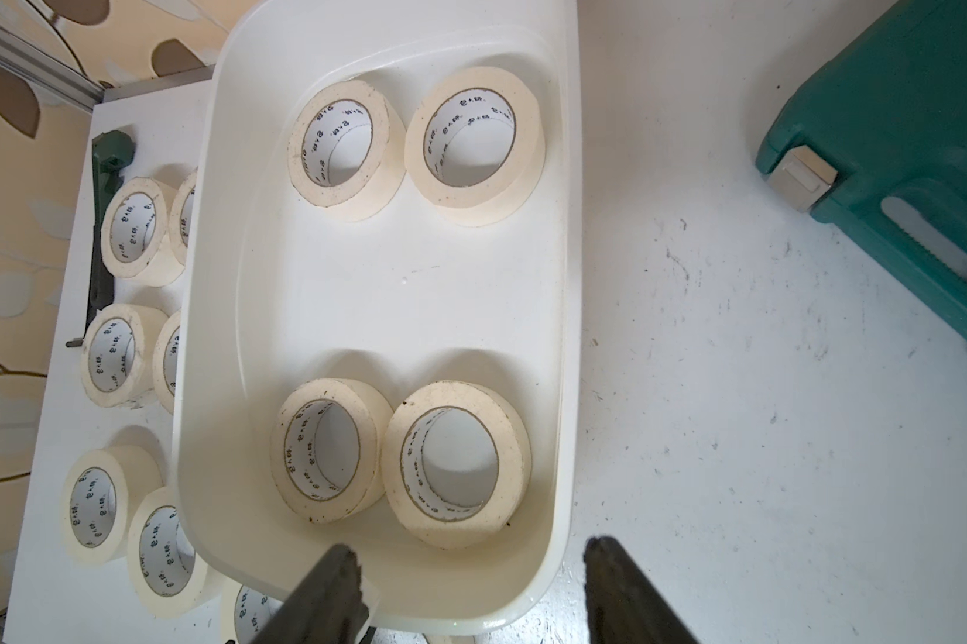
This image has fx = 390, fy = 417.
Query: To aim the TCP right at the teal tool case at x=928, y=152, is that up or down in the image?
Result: up
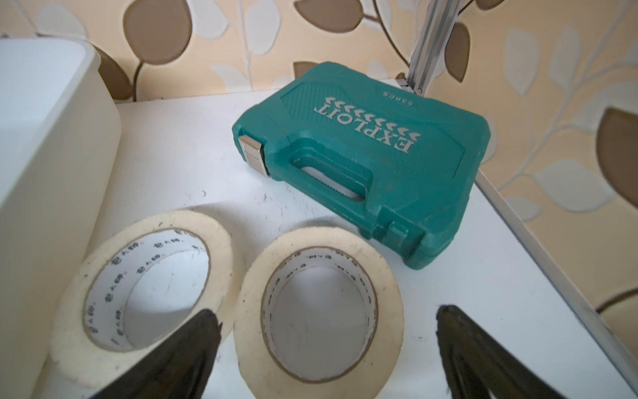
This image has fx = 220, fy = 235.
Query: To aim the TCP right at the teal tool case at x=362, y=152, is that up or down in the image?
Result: up
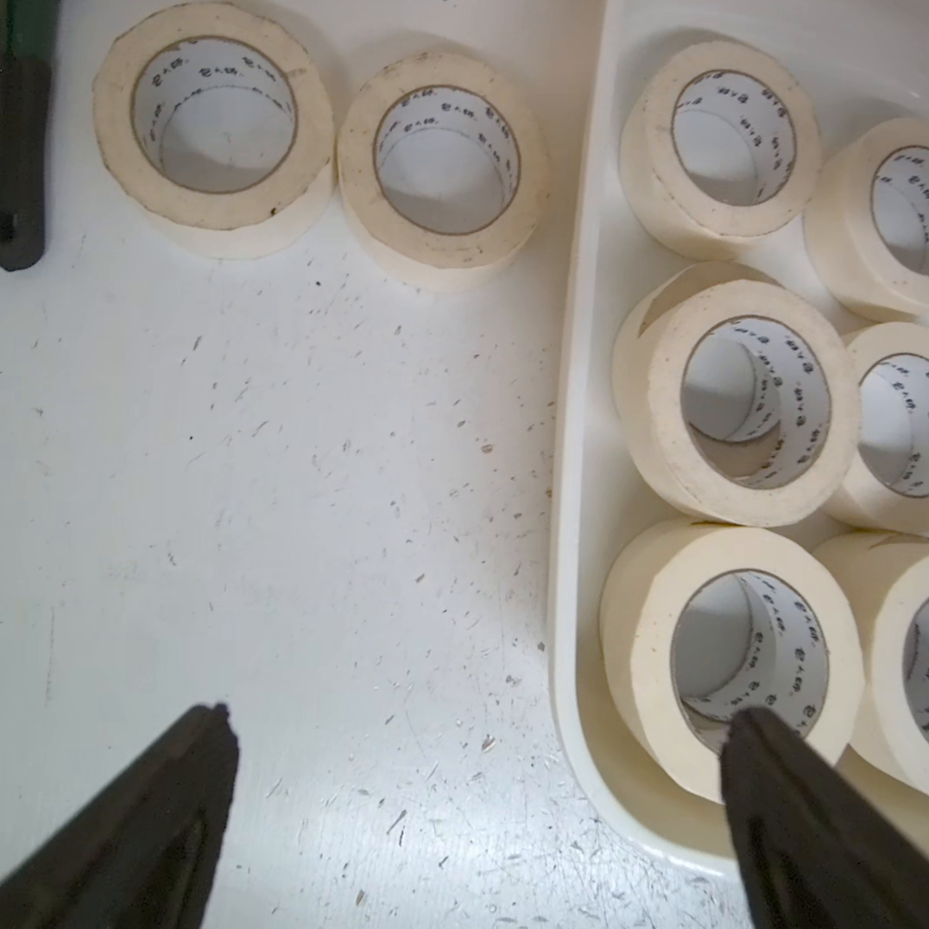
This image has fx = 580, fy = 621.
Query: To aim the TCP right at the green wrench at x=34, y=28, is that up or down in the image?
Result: up
